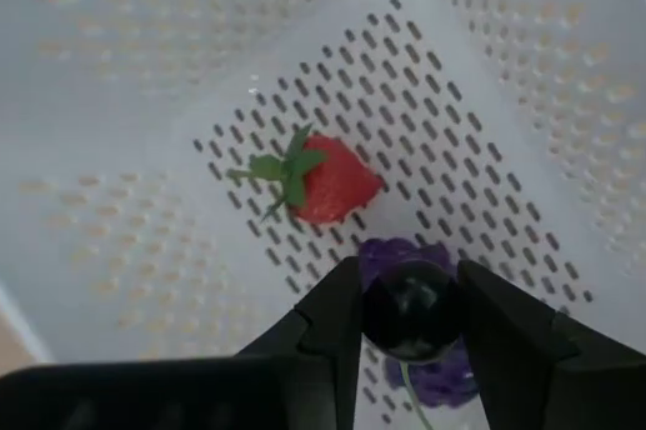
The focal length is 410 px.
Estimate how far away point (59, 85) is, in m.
0.110
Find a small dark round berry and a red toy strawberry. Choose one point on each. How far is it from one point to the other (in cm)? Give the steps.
Small dark round berry: at (409, 314), depth ≈ 9.3 cm
Red toy strawberry: at (332, 181), depth ≈ 14.1 cm
Offset in the image plane ≈ 4.1 cm
Depth offset = 14.1 − 9.3 = 4.8 cm
Total distance = √(offset in the image plane² + depth offset²) = √(4.1² + 4.8²) = 6.3 cm
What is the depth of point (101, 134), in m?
0.130
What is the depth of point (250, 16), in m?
0.142
